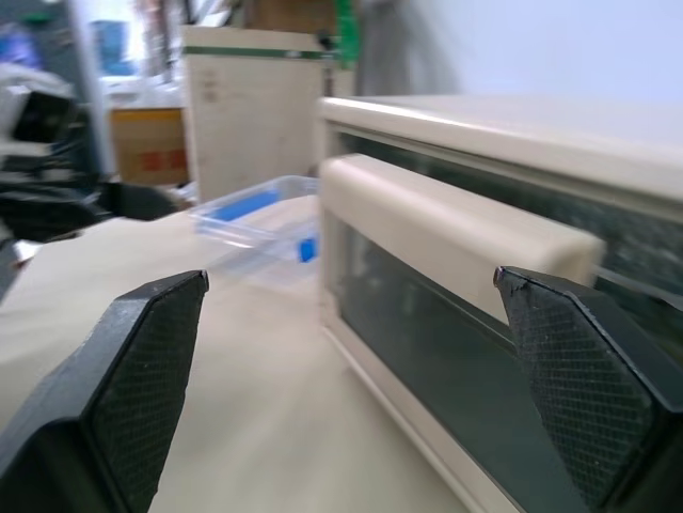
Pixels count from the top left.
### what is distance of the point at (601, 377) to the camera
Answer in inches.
roughly 2.6 inches

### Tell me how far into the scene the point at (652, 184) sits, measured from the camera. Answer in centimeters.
roughly 11.8 centimeters

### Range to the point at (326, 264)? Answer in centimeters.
roughly 29.4 centimeters

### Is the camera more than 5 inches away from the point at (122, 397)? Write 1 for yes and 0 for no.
0

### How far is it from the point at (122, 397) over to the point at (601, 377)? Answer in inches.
roughly 2.9 inches

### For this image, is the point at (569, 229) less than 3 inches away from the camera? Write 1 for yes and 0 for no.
0

